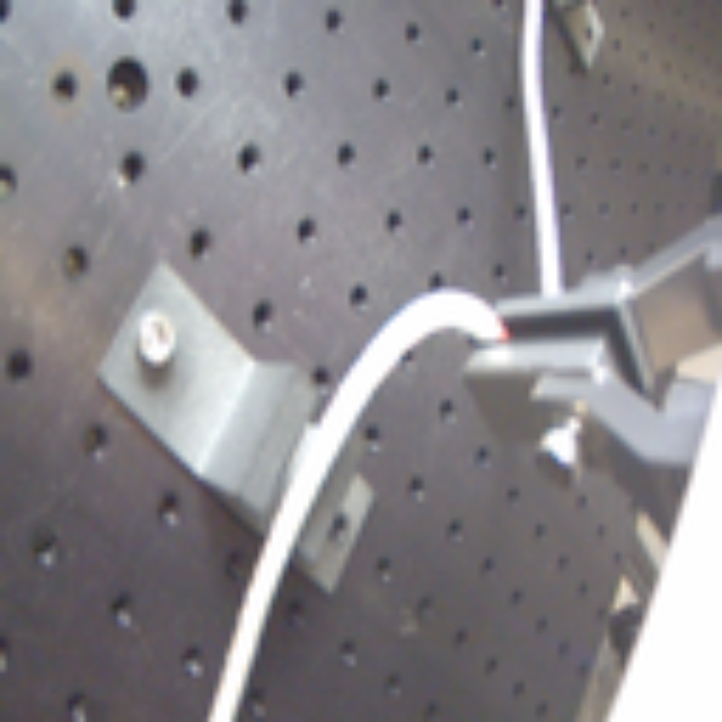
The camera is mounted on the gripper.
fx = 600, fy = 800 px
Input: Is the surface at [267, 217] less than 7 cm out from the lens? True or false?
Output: false
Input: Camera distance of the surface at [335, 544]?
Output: 18.1 cm
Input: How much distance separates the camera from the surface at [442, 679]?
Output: 21.6 cm
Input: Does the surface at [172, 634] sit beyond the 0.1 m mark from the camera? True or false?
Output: true
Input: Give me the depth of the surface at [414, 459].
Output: 20.5 cm
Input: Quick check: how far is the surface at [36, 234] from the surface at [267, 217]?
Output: 6.6 cm
